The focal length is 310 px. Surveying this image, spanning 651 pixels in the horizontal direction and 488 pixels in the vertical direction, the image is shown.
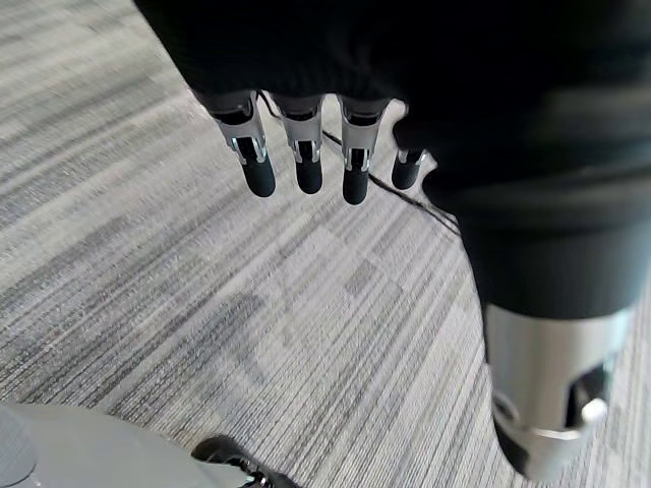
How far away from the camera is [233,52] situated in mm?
70

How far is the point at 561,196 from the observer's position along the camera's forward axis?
0.05 meters

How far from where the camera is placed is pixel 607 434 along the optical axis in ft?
1.75

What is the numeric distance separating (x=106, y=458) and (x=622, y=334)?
26.2cm

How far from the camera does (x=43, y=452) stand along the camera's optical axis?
164 millimetres

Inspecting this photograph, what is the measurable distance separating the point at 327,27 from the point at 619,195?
0.199ft

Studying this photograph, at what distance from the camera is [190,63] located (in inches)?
2.99

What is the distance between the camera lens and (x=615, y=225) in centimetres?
5.3

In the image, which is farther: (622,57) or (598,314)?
(598,314)

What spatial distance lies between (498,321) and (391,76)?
5.9 centimetres

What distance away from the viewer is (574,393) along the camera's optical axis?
72 mm

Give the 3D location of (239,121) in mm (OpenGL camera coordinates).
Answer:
(-39, 55, -128)

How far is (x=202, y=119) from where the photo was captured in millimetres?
576

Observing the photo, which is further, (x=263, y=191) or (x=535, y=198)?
(x=263, y=191)

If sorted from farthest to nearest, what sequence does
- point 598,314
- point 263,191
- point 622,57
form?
point 263,191 > point 598,314 > point 622,57

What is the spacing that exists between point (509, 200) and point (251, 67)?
0.210 ft

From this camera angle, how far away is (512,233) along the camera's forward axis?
0.197ft

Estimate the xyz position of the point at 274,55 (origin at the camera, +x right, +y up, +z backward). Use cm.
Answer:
(-1.3, 4.4, -6.9)

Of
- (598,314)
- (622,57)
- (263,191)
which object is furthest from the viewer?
(263,191)

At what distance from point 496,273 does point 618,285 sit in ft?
0.07

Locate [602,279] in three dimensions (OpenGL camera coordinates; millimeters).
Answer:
(52, -5, -59)

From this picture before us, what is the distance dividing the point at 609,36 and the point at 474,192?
0.092ft

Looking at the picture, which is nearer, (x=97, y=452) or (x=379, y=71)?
(x=379, y=71)
